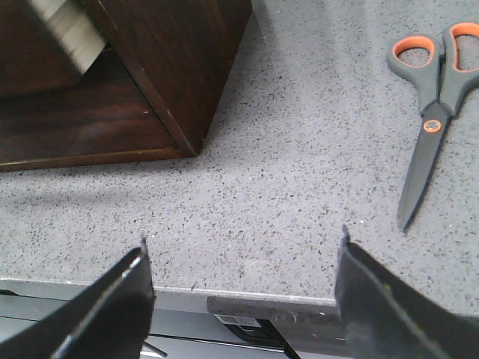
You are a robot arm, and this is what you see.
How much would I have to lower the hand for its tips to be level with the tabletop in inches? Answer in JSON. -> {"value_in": 4.3}
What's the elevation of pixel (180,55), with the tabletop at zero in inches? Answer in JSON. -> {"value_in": 2.9}
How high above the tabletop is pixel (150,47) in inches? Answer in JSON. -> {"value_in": 4.0}
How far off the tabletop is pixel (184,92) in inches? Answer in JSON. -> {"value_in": 2.0}
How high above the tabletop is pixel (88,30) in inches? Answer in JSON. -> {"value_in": 5.3}
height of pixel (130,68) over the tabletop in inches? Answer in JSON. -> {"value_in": 4.0}
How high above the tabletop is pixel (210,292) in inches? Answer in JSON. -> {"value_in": 0.0}
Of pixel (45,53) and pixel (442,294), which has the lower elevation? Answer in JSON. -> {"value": "pixel (442,294)"}
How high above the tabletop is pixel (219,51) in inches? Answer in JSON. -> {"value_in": 1.2}
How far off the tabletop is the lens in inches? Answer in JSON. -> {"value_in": 8.4}
